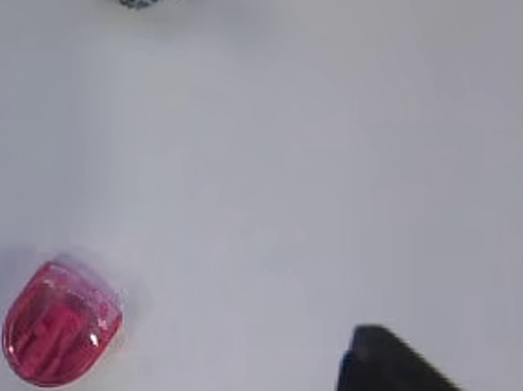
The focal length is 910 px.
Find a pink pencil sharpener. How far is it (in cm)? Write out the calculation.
Position in the image: (63, 319)
Edge pixels: (23, 376), (93, 279)
Apparent size = sqrt((93 - 23)^2 + (376 - 279)^2) = 120 px
True size ≈ 4.3 cm
Depth = focal length * true size / apparent size = 910 * 4.3 / 120 = 32.6 cm
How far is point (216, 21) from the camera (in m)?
0.335
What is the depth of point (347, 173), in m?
0.335
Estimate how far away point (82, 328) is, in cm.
32.7
